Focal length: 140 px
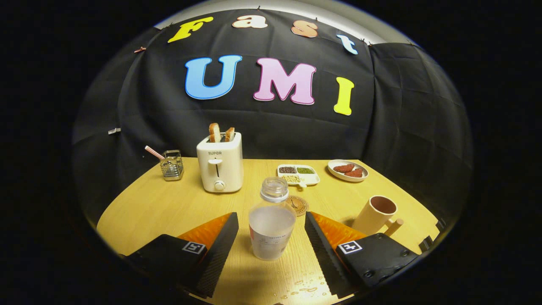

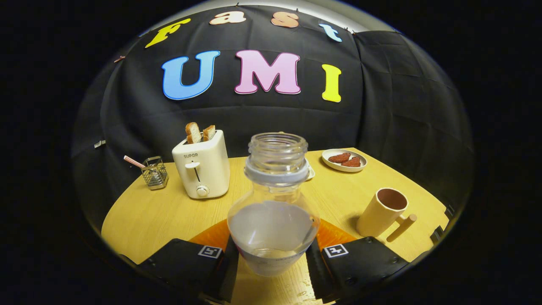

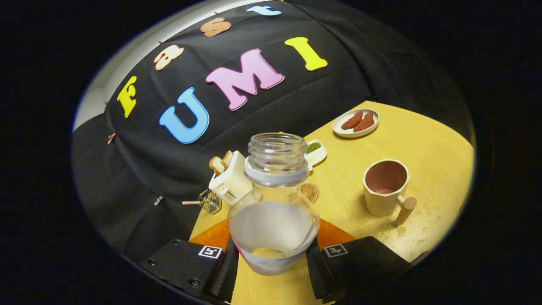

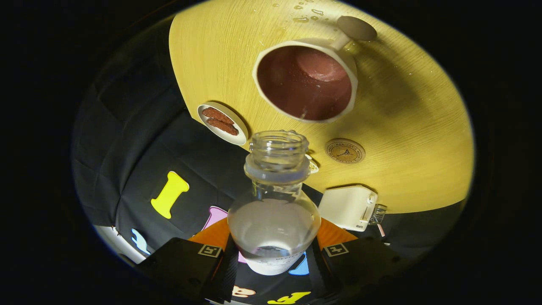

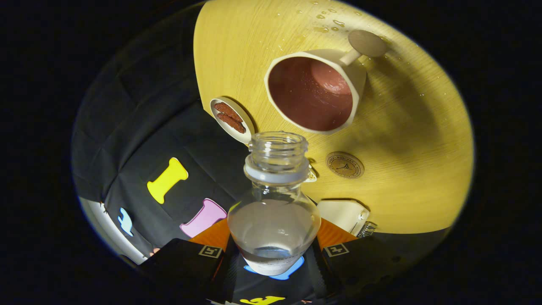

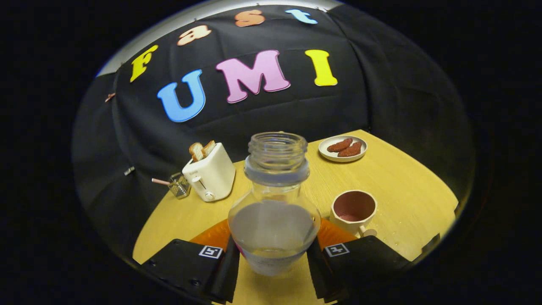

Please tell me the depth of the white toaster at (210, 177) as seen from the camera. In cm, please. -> 38.7 centimeters
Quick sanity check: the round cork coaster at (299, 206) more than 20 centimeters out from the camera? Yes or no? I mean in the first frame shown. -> Yes
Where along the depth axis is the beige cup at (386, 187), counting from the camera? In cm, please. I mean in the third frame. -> 21.0 centimeters
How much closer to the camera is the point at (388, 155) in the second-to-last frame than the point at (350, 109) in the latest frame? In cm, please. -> 57.3 centimeters
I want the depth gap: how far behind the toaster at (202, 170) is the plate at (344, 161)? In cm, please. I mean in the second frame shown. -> 23.6 centimeters
